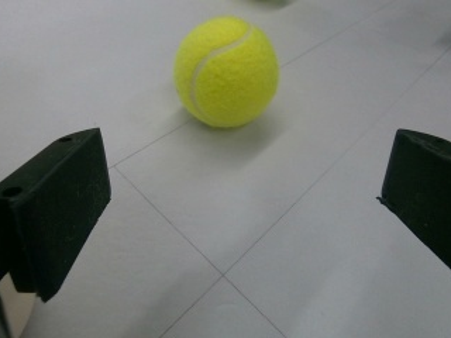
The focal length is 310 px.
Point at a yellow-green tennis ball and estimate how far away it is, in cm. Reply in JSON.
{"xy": [226, 72], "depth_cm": 16.5}
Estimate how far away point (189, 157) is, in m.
0.190
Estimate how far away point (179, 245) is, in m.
0.151
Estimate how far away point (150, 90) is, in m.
0.231
